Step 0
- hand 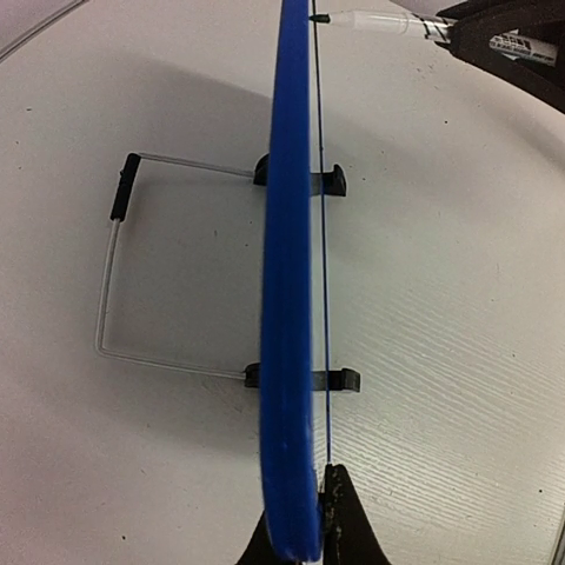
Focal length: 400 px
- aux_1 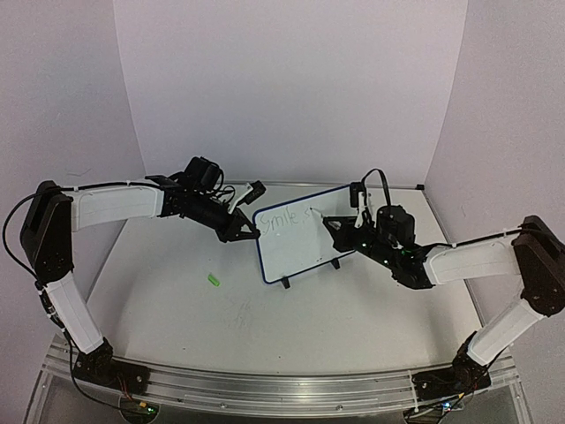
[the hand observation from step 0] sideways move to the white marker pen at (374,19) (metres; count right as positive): 0.021
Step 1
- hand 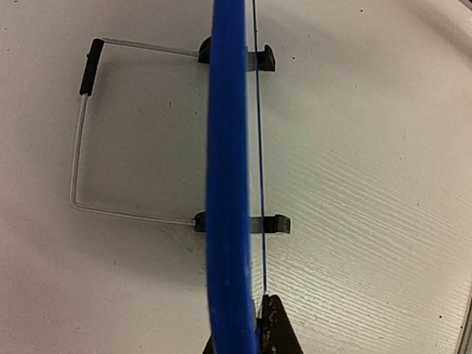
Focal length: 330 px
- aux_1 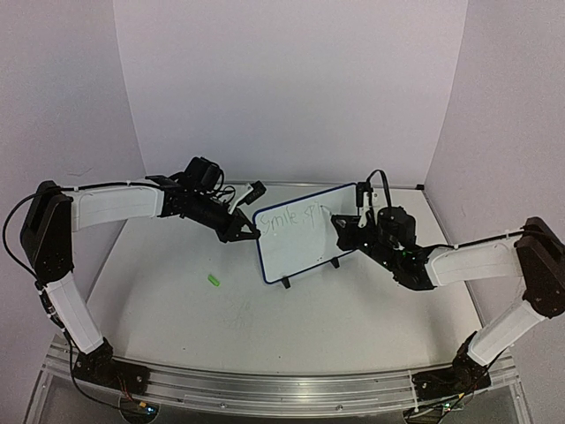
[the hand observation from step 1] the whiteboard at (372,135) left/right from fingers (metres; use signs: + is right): 0.119
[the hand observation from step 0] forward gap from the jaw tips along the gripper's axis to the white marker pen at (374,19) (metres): 0.092
